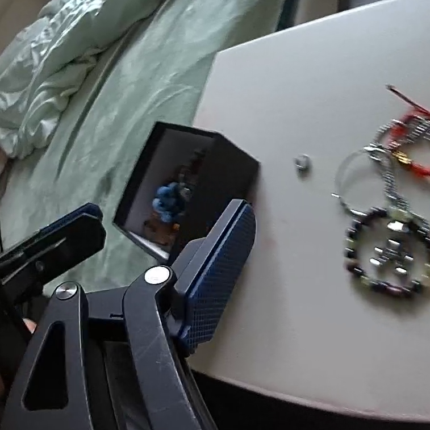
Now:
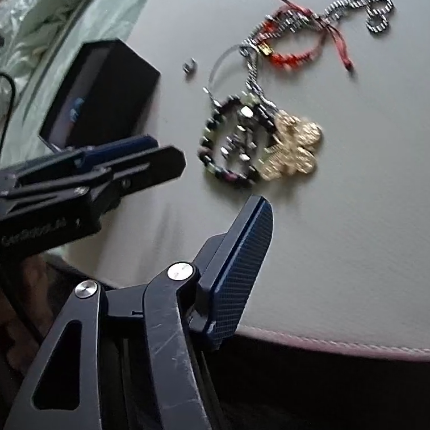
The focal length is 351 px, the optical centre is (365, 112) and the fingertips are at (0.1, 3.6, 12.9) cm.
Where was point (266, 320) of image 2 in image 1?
out of view
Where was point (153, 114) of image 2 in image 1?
[262, 210]
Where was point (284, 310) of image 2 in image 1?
out of view
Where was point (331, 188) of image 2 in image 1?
out of view
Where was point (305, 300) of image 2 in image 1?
out of view
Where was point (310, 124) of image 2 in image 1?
out of view
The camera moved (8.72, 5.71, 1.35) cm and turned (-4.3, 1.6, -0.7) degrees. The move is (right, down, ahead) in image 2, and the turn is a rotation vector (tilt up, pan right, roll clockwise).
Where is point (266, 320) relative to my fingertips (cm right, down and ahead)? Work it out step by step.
In image 1: out of view, so can't triangulate
Estimated depth ~ 14.2 cm
Right of the camera ~ -4.7 cm
Down from the camera ~ 9.9 cm
Offset = (right, down, depth) - fingertips = (-4.7, 9.9, 14.2) - (0.1, 3.6, 12.9) = (-4.8, 6.3, 1.3) cm
Between the fingers? no
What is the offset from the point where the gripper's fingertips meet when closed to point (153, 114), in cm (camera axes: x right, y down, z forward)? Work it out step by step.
In image 1: (262, 210)
Lens distortion: too large to triangulate
Estimated depth ~ 25.8 cm
Right of the camera ~ -17.9 cm
Down from the camera ~ 0.1 cm
Offset = (right, down, depth) - fingertips = (-17.9, 0.1, 25.8) - (0.1, 3.6, 12.9) = (-18.0, -3.5, 12.9) cm
Between the fingers? no
